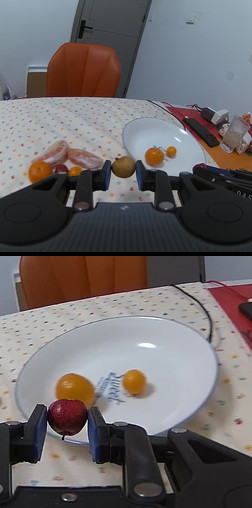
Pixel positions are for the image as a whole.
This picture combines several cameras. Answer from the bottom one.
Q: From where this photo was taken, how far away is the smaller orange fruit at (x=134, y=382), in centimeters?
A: 27.2
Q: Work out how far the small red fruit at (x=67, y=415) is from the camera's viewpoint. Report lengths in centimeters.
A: 12.4
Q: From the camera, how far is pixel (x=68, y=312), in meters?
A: 0.489
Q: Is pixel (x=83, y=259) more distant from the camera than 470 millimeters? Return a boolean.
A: true
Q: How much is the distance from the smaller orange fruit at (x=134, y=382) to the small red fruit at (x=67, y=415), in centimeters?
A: 15.3
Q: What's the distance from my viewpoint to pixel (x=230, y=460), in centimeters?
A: 7.8
